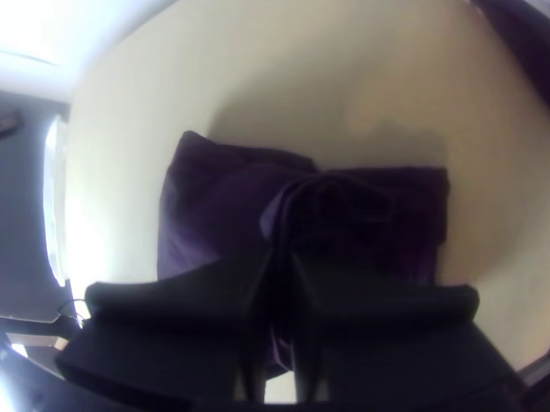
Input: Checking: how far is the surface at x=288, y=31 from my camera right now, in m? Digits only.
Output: 0.258
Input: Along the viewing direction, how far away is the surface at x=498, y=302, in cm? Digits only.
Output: 16.7
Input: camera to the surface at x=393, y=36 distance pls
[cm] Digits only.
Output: 20.3
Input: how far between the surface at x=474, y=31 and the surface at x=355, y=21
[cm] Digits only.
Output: 12.2
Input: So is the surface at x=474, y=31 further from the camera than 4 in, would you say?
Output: yes
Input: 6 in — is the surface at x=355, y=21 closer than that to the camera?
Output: no
